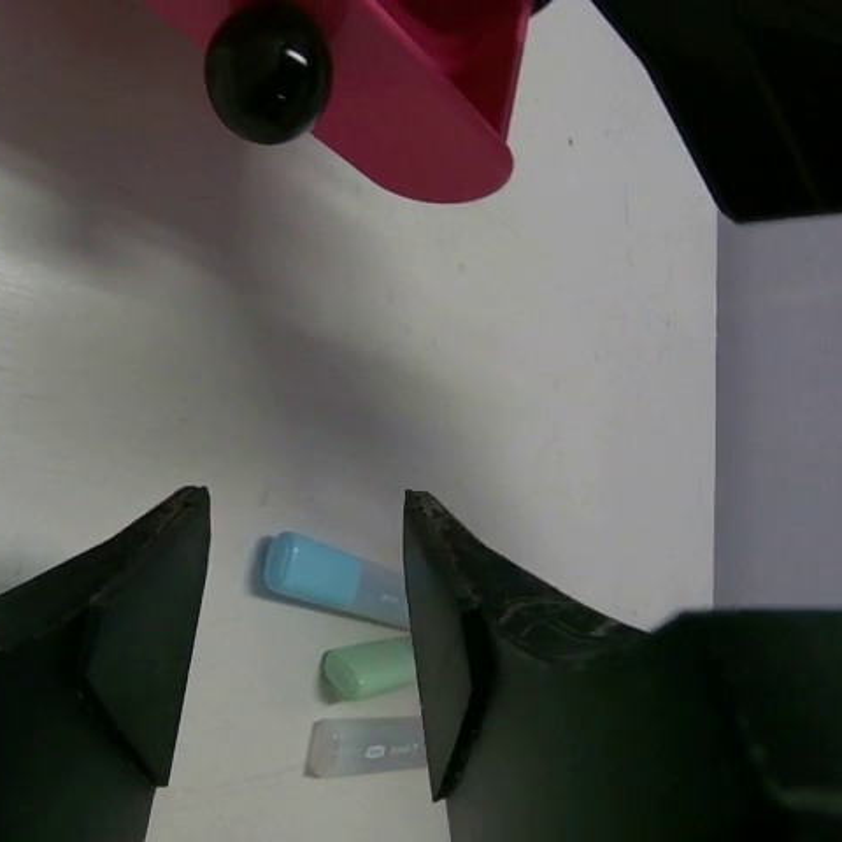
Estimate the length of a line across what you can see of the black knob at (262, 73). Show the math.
True size: about 2.9 cm
Endpoints: (206, 73), (330, 73)
Apparent size = 330 - 206 = 124 px
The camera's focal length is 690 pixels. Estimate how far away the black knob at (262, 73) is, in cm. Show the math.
Distance = focal length * true size / apparent size = 690 * 2.9 / 124 = 16.1 cm
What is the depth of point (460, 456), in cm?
38.0
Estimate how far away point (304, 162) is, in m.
0.296
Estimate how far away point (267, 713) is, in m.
0.274
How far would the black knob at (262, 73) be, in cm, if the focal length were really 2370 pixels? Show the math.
Distance = focal length * true size / apparent size = 2370 * 2.9 / 124 = 55.4 cm
